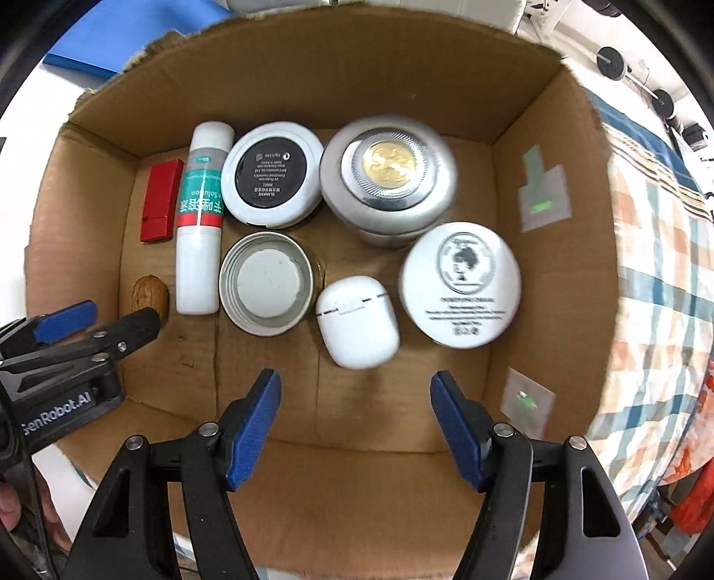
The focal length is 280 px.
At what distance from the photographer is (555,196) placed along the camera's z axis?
0.347ft

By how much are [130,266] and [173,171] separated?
98 millimetres

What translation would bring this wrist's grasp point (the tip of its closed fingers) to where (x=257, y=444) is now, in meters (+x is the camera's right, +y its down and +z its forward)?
(-0.035, 0.012, -0.047)

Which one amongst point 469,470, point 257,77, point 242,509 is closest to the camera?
point 469,470

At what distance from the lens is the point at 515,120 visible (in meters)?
0.124

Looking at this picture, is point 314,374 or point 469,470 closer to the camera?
point 469,470

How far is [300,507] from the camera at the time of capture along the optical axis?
0.134 metres

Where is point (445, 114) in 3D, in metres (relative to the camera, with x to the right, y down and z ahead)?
(0.057, -0.119, 0.135)

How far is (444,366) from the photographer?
0.187 m

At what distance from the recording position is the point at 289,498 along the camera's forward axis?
141 mm

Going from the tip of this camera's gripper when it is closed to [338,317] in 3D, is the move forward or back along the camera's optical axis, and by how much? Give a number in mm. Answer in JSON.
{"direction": "forward", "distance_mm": 27}

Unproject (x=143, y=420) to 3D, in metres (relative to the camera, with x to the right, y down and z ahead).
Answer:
(-0.191, 0.105, 0.178)

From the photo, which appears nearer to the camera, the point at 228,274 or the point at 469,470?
the point at 469,470

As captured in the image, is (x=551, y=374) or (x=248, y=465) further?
(x=551, y=374)

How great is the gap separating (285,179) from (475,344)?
0.147 metres

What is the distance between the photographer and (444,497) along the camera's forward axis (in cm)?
14.5

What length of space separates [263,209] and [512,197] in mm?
159

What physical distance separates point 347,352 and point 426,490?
0.375 feet

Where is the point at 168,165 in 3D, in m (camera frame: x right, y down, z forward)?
(-0.152, -0.113, 0.164)

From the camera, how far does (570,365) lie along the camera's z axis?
0.321 feet

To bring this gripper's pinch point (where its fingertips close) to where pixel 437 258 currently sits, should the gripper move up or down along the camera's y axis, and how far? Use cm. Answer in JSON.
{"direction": "up", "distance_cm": 6.1}

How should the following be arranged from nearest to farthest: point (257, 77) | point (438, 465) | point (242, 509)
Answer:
point (257, 77) → point (242, 509) → point (438, 465)

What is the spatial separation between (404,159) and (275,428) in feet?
0.674

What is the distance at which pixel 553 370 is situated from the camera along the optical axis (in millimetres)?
110

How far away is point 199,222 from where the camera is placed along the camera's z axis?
153 millimetres

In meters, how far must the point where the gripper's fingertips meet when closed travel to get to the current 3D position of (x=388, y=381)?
0.069

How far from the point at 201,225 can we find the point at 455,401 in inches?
6.81
